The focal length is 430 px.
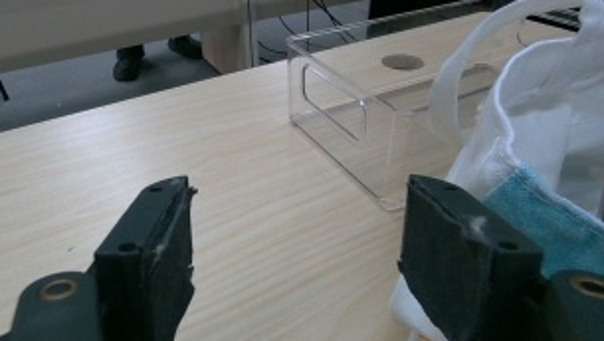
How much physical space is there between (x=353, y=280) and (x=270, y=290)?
50 mm

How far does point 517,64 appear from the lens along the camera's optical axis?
176 millimetres

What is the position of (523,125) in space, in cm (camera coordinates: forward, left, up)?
(20.3, -10.0, 2.0)

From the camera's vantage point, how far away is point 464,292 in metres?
0.08

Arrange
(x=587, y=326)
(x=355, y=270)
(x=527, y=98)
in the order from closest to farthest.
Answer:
(x=587, y=326) → (x=527, y=98) → (x=355, y=270)

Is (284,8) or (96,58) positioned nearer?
(284,8)

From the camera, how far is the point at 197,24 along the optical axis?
60.55 inches

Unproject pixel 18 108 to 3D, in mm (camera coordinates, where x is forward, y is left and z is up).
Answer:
(1718, 1197, 265)

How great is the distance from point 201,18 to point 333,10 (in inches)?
22.48

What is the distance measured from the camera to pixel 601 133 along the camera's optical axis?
234mm

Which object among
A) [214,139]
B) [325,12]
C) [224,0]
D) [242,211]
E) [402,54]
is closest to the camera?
[242,211]

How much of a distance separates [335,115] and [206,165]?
11.3cm

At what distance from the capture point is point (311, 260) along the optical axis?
0.882ft

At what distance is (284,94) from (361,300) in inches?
10.33

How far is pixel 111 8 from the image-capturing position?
1.35 meters

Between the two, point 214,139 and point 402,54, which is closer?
point 214,139

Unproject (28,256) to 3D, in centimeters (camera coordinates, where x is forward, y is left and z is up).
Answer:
(26.3, 17.8, -5.6)

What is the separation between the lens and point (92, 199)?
0.31 metres

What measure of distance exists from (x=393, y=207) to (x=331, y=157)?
0.241ft

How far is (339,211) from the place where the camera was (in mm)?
307

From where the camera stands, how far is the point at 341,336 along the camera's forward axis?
0.23 m

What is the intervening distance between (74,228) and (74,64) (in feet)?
7.02

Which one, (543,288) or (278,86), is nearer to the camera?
(543,288)
